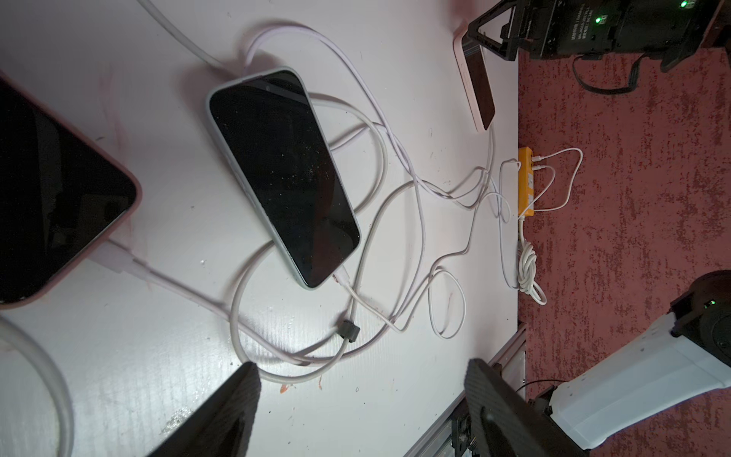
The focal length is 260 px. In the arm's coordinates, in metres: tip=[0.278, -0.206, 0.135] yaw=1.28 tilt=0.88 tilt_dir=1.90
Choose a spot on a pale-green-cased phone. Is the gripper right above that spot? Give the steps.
Pale-green-cased phone: at (283, 174)
Going straight down, the gripper lands at: (240, 301)
Error right in the picture ≈ 0.025 m
Error up in the picture ≈ 0.087 m
Picture right, in the arm's axes = (cos(yaw), sin(yaw)) = (cos(1.28), sin(1.28)) = (0.287, 0.958)
Picture up, in the arm's axes = (-sin(yaw), cos(yaw)) = (-0.958, 0.287)
Move = error right × picture right + error up × picture up = 0.025 × (0.287, 0.958) + 0.087 × (-0.958, 0.287) = (-0.076, 0.049) m
New position = tip + move = (0.278, -0.206) + (-0.076, 0.049) = (0.202, -0.157) m
Distance to move = √((-0.076)² + 0.049²) = 0.090 m
Lined up (within 0.02 m)? 0.090 ≥ 0.02, so no
